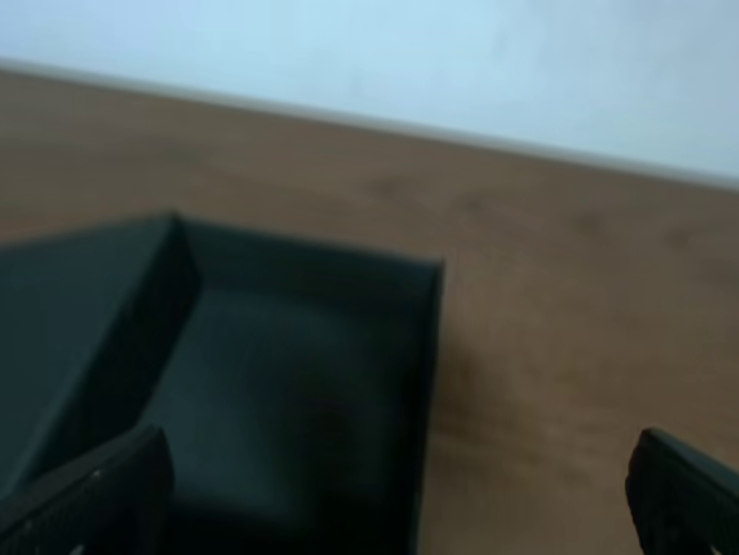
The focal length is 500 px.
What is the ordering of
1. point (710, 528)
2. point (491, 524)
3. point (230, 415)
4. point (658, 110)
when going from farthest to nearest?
point (658, 110) → point (230, 415) → point (491, 524) → point (710, 528)

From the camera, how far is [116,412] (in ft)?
0.983

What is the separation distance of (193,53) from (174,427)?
1.310 ft

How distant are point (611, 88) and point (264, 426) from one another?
455 mm

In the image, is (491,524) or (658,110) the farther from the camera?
(658,110)

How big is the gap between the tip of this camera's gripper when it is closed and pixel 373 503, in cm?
23.2

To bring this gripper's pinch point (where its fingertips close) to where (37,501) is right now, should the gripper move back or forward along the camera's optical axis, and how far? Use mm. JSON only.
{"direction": "back", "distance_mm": 28}

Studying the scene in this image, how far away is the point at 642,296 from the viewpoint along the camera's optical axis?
0.410 m

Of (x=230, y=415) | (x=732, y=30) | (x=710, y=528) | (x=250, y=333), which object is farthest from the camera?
(x=732, y=30)

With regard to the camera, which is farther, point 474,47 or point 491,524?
point 474,47

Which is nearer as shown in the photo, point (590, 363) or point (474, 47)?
point (590, 363)

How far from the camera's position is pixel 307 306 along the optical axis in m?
0.375

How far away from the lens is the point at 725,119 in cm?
49.3

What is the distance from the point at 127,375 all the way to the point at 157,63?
1.287 feet

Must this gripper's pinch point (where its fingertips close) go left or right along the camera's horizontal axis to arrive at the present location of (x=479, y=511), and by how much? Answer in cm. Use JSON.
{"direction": "right", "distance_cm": 6.4}

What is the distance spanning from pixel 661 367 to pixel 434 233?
20.9cm

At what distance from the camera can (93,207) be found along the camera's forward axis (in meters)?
0.431

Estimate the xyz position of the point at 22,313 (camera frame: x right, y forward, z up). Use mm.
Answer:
(-204, 303, -21)

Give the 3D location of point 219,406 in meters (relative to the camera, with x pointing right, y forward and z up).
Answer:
(-0.098, 0.334, -0.085)

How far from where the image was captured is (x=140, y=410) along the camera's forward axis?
326mm

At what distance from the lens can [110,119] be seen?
501mm

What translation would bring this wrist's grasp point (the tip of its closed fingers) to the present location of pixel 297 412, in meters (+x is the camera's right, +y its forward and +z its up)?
(-0.051, 0.240, -0.056)

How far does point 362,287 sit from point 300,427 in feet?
0.333

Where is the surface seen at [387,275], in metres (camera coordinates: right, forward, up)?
(0.012, 0.336, 0.002)

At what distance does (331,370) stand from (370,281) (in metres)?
0.069

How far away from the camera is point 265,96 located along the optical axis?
56.1 centimetres

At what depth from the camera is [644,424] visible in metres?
0.343
